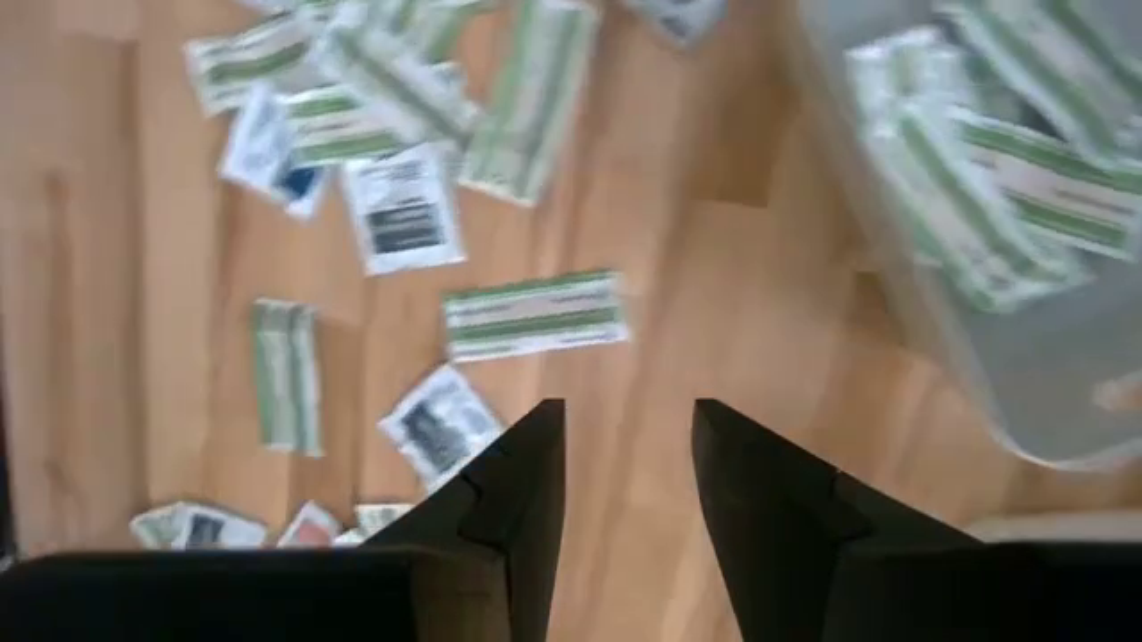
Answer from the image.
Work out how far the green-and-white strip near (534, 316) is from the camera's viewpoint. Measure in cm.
Around 28.0 cm

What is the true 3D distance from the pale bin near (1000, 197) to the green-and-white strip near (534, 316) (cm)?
Around 19.8 cm

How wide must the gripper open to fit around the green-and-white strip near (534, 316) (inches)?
Around 1.4 in

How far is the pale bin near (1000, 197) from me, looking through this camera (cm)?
Around 22.1 cm

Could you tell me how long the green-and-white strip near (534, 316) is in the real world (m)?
Around 0.088 m

